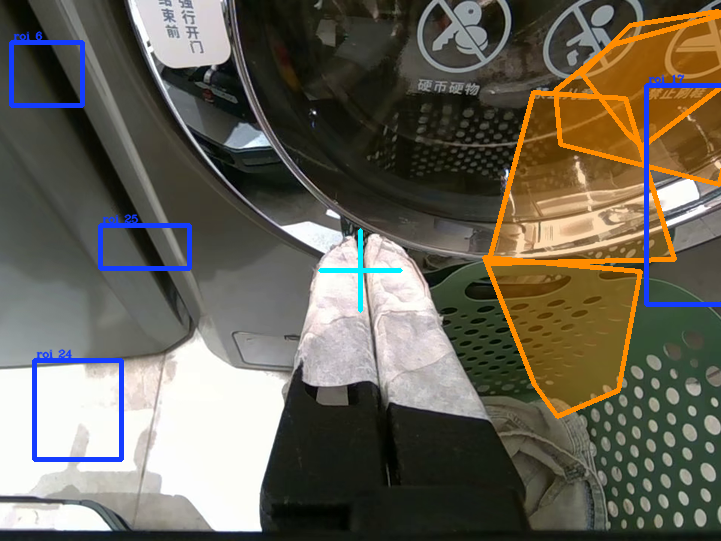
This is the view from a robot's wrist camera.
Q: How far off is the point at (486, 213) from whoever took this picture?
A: It's about 40.6 centimetres away.
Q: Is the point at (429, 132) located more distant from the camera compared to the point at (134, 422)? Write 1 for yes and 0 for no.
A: 0
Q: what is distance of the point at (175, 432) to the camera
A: The point at (175, 432) sits about 67.0 centimetres away.
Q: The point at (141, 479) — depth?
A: Depth: 63.4 centimetres.
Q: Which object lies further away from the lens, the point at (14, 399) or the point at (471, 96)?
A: It would be the point at (14, 399).
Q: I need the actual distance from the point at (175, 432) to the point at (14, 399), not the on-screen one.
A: It comes to 25.6 centimetres.
